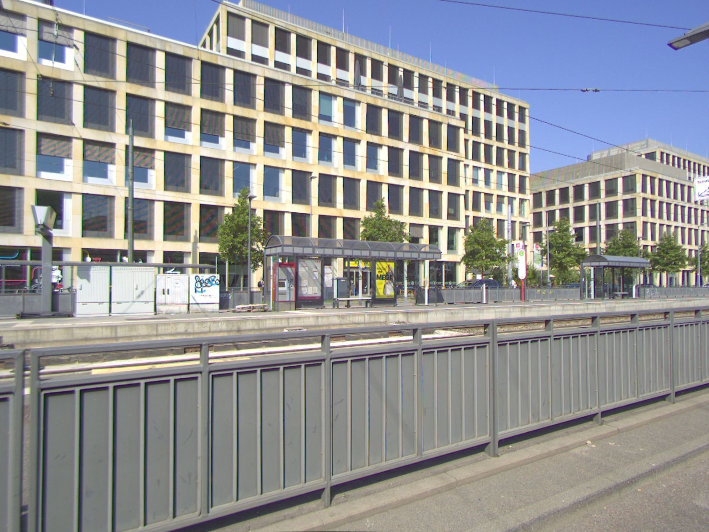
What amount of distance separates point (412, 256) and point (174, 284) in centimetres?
1183

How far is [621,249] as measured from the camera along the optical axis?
186ft

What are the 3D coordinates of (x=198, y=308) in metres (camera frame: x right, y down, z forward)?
(-6.01, 1.57, 16.47)

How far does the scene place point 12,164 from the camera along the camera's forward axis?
27618mm

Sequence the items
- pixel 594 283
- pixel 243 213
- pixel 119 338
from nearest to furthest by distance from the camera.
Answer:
pixel 119 338
pixel 243 213
pixel 594 283

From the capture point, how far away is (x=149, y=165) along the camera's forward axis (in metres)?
32.4

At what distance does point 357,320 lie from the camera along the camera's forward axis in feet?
50.9

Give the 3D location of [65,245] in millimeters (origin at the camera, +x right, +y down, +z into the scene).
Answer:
(-20052, -1370, 29245)

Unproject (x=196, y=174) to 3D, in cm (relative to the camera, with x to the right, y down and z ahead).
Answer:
(-1262, -701, 3408)

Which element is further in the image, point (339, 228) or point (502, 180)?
point (502, 180)

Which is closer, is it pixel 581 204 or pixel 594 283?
pixel 594 283

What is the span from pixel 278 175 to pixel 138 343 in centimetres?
2948

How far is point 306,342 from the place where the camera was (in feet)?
38.1

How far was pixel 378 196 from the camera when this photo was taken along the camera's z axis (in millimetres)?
35985

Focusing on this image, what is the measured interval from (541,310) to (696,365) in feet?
56.4

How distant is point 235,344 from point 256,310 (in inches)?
220

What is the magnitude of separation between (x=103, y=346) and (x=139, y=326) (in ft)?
4.60

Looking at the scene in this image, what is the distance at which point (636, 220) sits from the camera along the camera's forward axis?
73616 millimetres

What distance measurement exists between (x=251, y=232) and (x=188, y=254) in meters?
8.05

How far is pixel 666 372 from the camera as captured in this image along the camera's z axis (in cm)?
489

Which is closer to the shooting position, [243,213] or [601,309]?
[601,309]

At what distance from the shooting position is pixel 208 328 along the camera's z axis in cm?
1254

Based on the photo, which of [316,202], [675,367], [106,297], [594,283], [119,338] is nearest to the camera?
[675,367]
